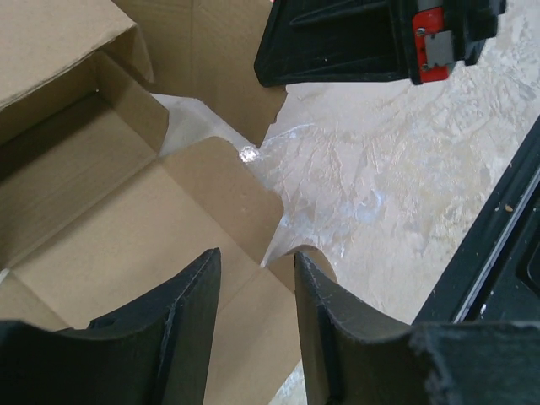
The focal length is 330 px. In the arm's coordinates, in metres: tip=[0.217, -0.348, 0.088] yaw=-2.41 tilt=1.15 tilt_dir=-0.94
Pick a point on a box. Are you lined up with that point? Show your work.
Box: pixel (104, 219)
Spot straight below the gripper: (235, 273)
Error right in the image ≈ -0.084 m
Error up in the image ≈ 0.031 m
Image right, in the arm's axes = (cos(yaw), sin(yaw)) = (cos(-2.41), sin(-2.41)) = (-0.744, -0.668)
Image up, in the arm's axes = (-sin(yaw), cos(yaw)) = (0.668, -0.744)
Move = error right × image right + error up × image up = -0.084 × (-0.744, -0.668) + 0.031 × (0.668, -0.744) = (0.083, 0.033) m
New position = tip + move = (0.217, -0.348) + (0.083, 0.033) = (0.300, -0.315) m
Length of the move = √(0.083² + 0.033²) = 0.089 m
Lined up (within 0.02 m)? 0.089 ≥ 0.02, so no
